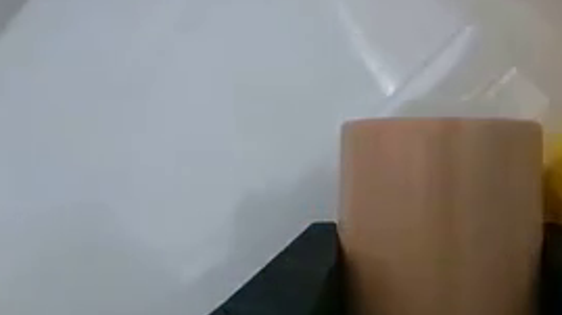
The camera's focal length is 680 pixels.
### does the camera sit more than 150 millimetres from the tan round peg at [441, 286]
Nope

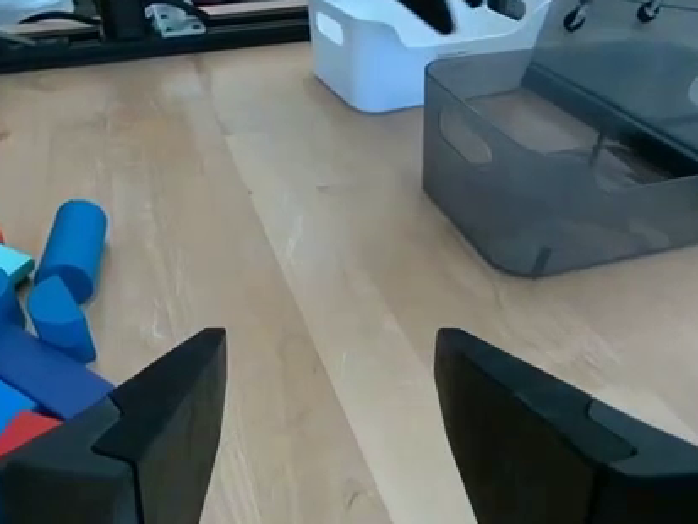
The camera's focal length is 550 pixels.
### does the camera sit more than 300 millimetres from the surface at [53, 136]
Yep

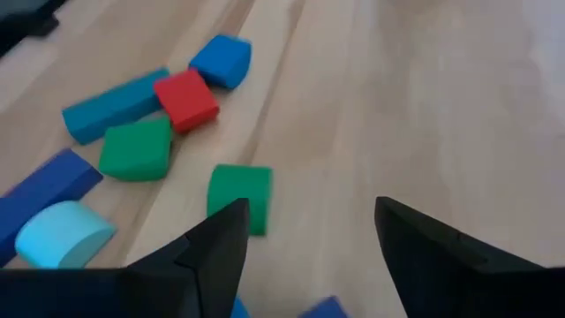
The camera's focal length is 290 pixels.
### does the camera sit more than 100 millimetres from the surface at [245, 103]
Yep

